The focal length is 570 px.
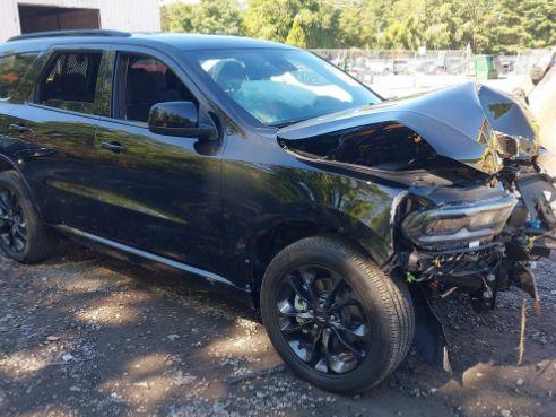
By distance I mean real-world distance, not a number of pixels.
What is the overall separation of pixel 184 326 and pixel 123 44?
1.97m

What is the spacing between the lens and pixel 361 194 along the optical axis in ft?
9.14

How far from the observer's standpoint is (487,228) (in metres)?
2.84

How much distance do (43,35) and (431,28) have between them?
69188 mm

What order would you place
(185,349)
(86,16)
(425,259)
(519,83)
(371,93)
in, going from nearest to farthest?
(425,259) → (185,349) → (371,93) → (519,83) → (86,16)

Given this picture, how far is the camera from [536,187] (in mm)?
3500

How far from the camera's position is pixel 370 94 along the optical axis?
14.2 feet

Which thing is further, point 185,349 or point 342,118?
point 185,349

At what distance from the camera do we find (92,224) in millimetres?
4216

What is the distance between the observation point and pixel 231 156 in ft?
10.7

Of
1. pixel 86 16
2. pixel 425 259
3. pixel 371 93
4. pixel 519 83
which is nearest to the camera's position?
pixel 425 259

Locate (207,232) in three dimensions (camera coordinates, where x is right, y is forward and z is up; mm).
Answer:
(-427, 3467, -144)

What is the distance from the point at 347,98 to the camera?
4072mm

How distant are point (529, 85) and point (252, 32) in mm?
66817

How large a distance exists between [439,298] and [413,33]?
7117cm

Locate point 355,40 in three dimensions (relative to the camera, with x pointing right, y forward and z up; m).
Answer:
(10.65, 79.46, 23.17)

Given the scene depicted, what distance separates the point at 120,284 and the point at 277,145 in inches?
87.2

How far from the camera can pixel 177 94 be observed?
152 inches

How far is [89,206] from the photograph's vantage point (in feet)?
13.6

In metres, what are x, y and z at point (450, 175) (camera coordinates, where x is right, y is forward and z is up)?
(0.88, 2.94, 0.17)

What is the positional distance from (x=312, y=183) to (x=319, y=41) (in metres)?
70.8

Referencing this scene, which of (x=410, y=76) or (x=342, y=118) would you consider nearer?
(x=342, y=118)

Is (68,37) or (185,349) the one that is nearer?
(185,349)
